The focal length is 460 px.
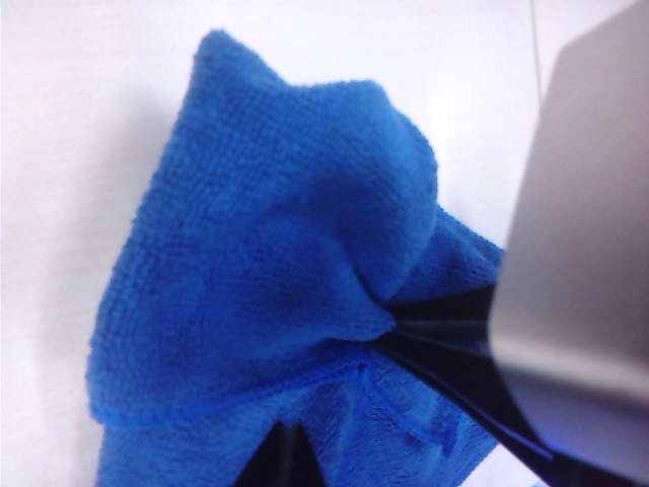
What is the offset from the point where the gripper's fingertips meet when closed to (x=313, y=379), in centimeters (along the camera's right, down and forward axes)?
(0.3, 0.7, 5.9)

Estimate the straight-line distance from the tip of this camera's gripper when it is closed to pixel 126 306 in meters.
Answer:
0.049

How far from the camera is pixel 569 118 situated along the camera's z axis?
0.067 metres

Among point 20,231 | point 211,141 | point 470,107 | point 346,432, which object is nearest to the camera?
point 211,141

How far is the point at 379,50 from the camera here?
0.593ft

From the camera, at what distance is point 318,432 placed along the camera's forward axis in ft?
0.540

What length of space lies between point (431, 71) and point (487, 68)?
1.40 inches

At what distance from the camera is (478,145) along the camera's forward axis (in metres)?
0.213

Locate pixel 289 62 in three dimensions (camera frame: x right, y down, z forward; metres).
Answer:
(-0.015, -0.064, 0.161)

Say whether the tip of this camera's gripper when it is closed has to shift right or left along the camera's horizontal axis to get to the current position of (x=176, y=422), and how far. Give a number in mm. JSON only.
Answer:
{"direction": "left", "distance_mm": 35}

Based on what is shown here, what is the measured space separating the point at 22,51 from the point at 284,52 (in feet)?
0.253

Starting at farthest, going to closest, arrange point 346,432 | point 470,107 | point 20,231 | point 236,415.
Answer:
point 470,107, point 346,432, point 236,415, point 20,231

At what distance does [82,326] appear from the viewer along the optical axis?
0.132 m

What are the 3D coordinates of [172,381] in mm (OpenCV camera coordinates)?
(-44, 37, 126)

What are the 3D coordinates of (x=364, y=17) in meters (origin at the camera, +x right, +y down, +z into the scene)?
(0.012, -0.086, 0.176)

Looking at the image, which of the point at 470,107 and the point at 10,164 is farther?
the point at 470,107

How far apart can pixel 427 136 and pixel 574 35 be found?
12.2 centimetres

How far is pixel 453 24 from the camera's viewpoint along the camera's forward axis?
201 mm

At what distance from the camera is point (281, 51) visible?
159 millimetres

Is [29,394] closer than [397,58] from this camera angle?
Yes

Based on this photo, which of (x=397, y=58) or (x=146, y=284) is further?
(x=397, y=58)

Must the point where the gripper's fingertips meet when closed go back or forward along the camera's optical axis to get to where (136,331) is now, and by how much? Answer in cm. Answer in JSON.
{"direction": "forward", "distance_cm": 1.9}

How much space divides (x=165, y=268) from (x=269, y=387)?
5.5 cm

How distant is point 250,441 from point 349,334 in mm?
47

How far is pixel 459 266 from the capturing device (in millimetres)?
177

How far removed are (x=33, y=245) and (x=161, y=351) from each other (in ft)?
0.148

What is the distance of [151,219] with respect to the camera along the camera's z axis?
4.16 inches
